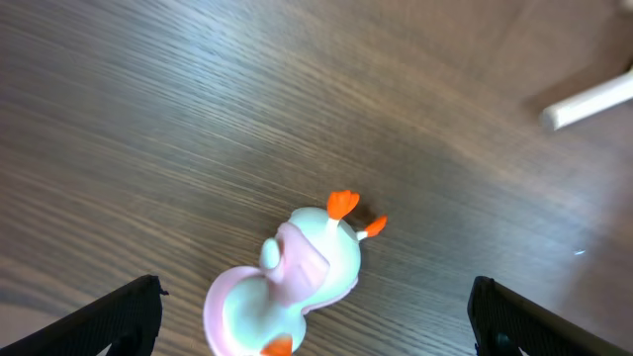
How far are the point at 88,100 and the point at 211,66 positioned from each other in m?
0.08

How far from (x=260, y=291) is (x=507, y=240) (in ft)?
0.56

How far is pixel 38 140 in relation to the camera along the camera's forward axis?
0.642 ft

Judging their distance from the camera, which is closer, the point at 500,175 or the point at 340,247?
the point at 340,247

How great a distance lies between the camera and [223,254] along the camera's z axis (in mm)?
215

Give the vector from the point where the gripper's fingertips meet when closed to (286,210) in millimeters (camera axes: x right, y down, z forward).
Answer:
(-20, -13, 115)

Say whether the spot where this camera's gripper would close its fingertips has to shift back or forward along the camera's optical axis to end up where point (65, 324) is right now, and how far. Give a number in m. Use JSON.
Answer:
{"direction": "back", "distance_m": 0.031}

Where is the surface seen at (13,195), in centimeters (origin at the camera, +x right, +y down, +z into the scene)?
(-19.3, 1.1, 20.2)

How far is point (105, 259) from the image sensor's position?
213mm

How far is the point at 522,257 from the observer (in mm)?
225

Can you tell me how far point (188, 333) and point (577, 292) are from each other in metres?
0.28

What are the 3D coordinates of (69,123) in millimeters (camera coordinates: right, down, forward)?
(-152, -34, 194)

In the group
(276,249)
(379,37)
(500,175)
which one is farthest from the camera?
(500,175)

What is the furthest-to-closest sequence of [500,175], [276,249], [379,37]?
[500,175] > [379,37] > [276,249]

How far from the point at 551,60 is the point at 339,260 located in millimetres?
182

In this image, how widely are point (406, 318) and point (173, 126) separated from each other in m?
0.21

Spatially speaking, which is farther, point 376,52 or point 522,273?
point 522,273

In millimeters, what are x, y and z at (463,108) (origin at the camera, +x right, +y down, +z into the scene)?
(92, -45, 203)

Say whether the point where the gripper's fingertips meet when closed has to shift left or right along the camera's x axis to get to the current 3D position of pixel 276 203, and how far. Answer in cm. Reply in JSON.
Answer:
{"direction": "left", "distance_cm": 2.6}

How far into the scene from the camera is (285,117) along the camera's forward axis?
19.9cm

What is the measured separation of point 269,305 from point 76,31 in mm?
193

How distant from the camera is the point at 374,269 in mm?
222

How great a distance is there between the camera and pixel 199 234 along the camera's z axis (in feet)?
0.69

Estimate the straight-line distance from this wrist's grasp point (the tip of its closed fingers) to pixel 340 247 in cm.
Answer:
8.0

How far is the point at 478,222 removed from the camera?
21.9 centimetres

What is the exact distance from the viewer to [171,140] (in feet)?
0.65

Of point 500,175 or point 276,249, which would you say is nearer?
point 276,249
